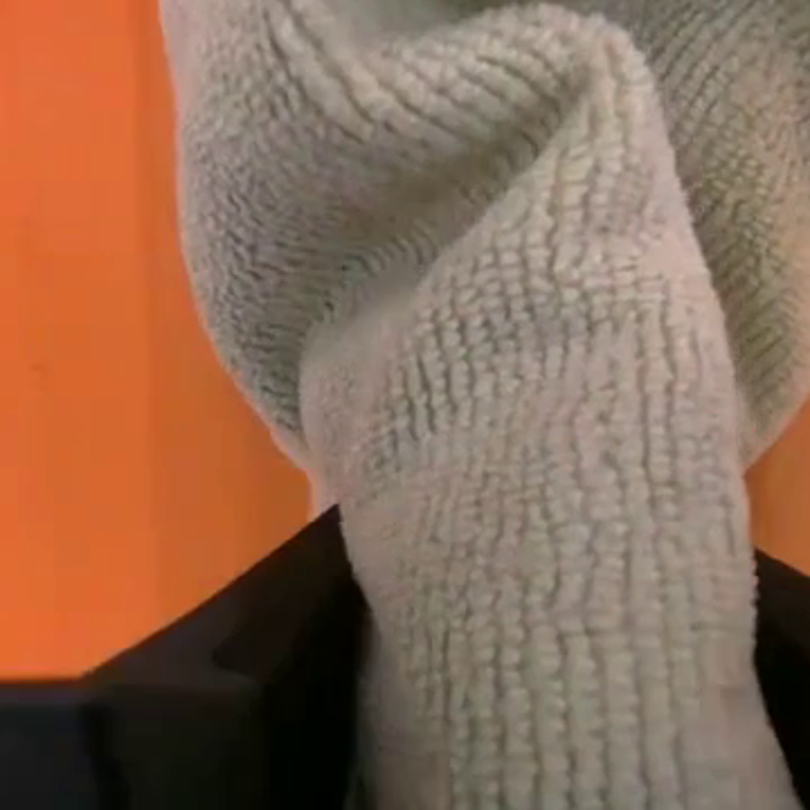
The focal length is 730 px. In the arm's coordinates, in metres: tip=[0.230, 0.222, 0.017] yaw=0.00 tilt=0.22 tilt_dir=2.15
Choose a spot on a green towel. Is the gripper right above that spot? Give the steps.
Green towel: pixel (552, 673)
Where the gripper would land: (521, 531)
Gap right in the image ≈ 0.004 m
Gap up in the image ≈ 0.006 m, after correcting for the viewing angle (in raw pixels, the point is below the landing spot)
Image right, in the arm's axes = (cos(yaw), sin(yaw)) = (cos(0.00), sin(0.00)) = (1.000, 0.000)
Image up, in the arm's axes = (-sin(yaw), cos(yaw)) = (0.000, 1.000)
Move = gap right * image right + gap up * image up = 0.004 * (1.000, 0.000) + 0.006 * (0.000, 1.000) = (0.004, 0.006) m
New position = tip + move = (0.230, 0.222) + (0.004, 0.006) = (0.234, 0.228) m
Length of the move = sqrt(0.004^2 + 0.006^2) = 0.007 m
Lined up (within 0.02 m)? 0.007 < 0.02, so yes
